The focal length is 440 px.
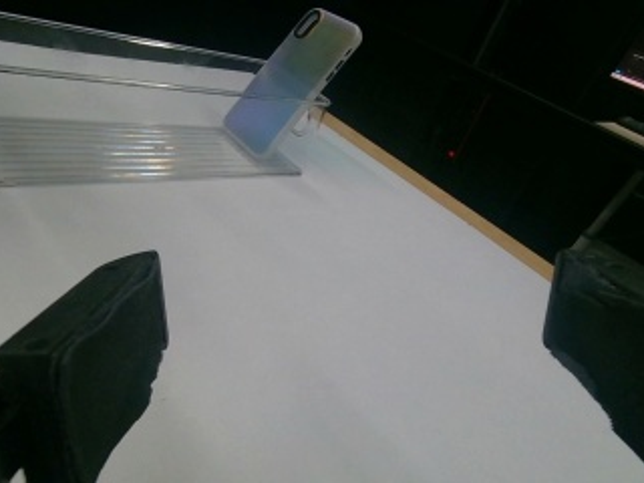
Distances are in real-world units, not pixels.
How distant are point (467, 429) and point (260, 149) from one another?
28.6 centimetres

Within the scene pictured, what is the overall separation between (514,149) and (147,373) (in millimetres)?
1867

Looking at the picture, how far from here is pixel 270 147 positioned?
1.319ft

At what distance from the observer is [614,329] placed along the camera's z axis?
0.250ft

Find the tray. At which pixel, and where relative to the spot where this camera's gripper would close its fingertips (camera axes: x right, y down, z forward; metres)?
(95, 41), offset (-0.187, -0.165, 0.229)

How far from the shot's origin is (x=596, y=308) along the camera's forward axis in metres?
0.08

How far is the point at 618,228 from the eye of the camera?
1494mm

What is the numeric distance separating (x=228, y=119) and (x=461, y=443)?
34.9 centimetres

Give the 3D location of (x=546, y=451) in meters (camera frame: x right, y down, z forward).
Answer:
(0.122, 0.115, 0.238)

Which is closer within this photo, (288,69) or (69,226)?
(69,226)

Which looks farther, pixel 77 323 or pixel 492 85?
pixel 492 85

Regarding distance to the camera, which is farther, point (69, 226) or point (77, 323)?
point (69, 226)

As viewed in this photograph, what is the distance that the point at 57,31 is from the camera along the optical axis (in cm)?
32.0

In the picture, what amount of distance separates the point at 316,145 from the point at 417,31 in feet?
4.04

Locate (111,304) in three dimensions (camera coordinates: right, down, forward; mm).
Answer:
(-33, 10, 69)

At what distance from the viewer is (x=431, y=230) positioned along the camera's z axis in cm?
41.7

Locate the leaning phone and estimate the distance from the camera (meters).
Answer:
(288, 85), 0.402 meters

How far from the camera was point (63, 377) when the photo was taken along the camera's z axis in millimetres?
56

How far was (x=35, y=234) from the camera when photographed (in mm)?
236
